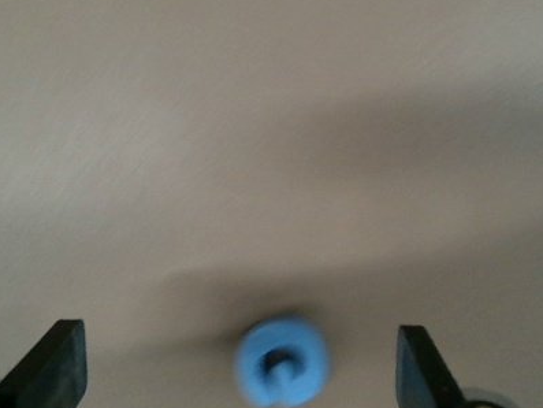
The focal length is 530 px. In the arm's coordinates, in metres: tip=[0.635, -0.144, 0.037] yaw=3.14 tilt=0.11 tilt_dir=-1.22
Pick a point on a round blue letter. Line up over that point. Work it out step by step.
Round blue letter: at (282, 358)
Where the gripper would land: (253, 309)
Gap right in the image ≈ 0.011 m
Gap up in the image ≈ -0.017 m
Image right, in the arm's axes = (cos(yaw), sin(yaw)) = (cos(3.14), sin(3.14)) = (-1.000, 0.002)
Image up, in the arm's axes = (-sin(yaw), cos(yaw)) = (-0.002, -1.000)
Move = gap right · image right + gap up · image up = 0.011 · (-1.000, 0.002) + (-0.017) · (-0.002, -1.000) = (-0.011, 0.017) m
Goal = tip + move = (0.635, -0.144) + (-0.011, 0.017) = (0.624, -0.127) m
Distance to move = √((-0.011)² + 0.017²) = 0.02025 m
Lined up already (within 0.02 m)? 0.02025 ≥ 0.02, so no
